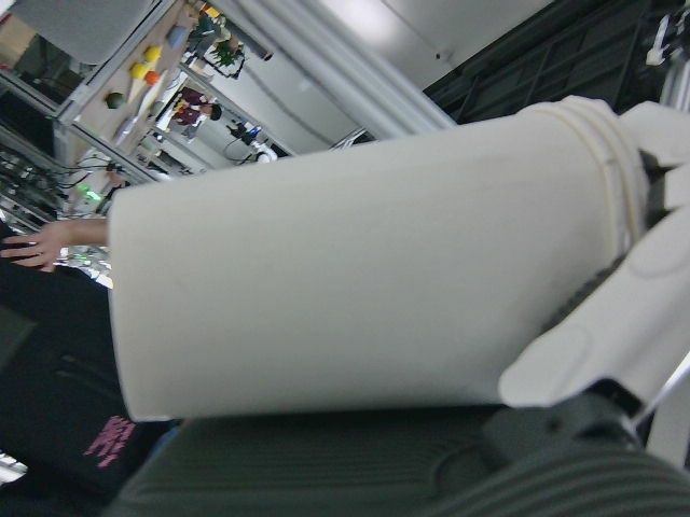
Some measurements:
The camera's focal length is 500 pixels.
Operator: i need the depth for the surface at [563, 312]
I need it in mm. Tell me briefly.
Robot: 103 mm from the camera.
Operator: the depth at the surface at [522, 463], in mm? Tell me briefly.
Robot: 71 mm, roughly.
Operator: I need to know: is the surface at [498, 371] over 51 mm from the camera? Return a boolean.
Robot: True
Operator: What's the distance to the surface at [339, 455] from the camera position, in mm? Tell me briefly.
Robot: Depth: 99 mm.
